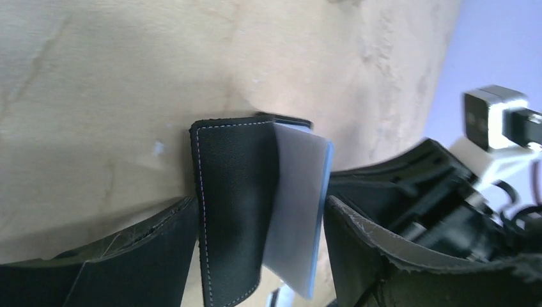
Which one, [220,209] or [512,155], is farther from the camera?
[512,155]

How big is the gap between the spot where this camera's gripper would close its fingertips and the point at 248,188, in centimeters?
2.7

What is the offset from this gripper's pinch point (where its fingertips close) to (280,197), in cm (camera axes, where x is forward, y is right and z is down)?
(3.8, 1.2, 0.3)

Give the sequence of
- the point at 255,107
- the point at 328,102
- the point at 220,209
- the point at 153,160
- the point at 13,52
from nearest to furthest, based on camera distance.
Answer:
the point at 13,52
the point at 153,160
the point at 220,209
the point at 255,107
the point at 328,102

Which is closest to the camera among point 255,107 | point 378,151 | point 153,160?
point 153,160

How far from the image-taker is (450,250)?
8.19 inches

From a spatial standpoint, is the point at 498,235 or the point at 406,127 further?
the point at 406,127

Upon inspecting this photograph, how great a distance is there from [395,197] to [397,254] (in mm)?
152

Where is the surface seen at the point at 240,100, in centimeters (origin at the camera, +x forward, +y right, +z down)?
(17.7, -2.2, -3.6)

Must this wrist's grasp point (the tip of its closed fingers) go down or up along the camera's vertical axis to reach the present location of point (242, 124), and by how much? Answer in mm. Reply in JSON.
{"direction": "up", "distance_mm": 44}

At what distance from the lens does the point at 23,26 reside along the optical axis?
9.1cm

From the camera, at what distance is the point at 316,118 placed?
0.843 feet

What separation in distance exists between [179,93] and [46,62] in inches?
2.14

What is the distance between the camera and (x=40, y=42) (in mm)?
95

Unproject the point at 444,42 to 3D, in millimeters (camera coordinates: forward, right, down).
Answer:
(616, 384, -257)

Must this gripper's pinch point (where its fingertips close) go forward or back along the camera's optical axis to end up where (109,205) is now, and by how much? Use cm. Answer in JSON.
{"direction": "back", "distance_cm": 2.0}

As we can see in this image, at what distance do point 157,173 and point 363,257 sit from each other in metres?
0.109

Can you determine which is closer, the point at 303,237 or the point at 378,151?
the point at 303,237

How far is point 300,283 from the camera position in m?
0.173

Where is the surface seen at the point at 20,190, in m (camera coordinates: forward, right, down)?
(0.101, -0.095, 0.013)

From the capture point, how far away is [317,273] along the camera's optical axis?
365 millimetres

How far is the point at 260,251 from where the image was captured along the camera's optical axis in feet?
0.638

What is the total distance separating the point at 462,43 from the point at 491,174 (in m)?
0.638

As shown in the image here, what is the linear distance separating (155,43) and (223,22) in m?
0.043

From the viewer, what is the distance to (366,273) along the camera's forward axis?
80mm

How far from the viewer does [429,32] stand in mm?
495

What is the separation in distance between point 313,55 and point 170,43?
0.423ft
